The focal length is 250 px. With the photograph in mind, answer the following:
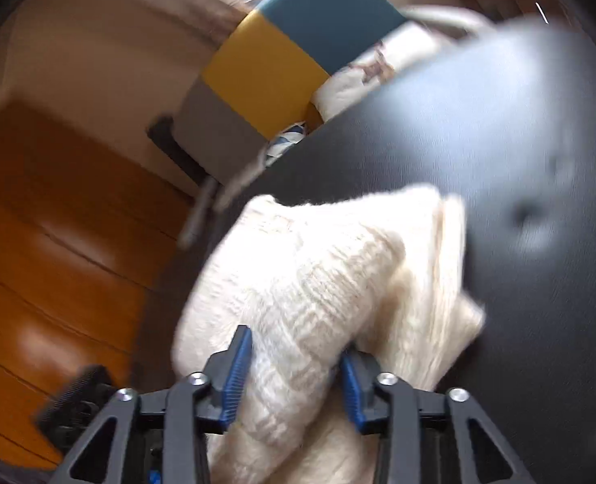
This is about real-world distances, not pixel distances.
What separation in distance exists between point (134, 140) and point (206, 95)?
29.16 inches

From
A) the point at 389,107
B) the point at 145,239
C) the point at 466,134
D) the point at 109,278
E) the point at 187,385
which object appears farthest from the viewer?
the point at 145,239

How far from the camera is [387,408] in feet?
0.20

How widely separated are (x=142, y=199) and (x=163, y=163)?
26.8 centimetres

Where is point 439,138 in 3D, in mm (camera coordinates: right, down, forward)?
(119, -89, 173)

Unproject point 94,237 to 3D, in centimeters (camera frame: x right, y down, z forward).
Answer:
(-111.8, -5.1, 103.9)

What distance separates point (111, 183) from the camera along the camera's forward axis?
121.4cm

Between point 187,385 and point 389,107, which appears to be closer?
point 187,385

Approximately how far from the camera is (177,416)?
5.2 cm

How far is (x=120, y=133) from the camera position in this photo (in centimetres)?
116.5

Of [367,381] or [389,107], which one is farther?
[389,107]

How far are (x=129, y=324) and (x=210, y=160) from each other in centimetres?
94.0

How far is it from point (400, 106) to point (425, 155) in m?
0.10

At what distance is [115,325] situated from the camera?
38.41 inches

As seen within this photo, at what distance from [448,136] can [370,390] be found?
0.645 ft

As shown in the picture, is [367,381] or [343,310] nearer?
[367,381]

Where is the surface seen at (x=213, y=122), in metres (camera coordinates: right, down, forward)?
(-0.353, -0.520, 0.937)

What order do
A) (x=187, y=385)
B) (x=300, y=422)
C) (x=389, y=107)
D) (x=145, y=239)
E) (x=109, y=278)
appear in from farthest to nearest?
(x=145, y=239), (x=109, y=278), (x=389, y=107), (x=300, y=422), (x=187, y=385)

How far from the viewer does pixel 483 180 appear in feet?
0.42

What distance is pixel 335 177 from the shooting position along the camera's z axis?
0.26m

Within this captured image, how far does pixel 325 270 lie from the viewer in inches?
3.96

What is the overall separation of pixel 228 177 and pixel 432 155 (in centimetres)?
105.9

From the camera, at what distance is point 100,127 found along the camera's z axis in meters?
1.11
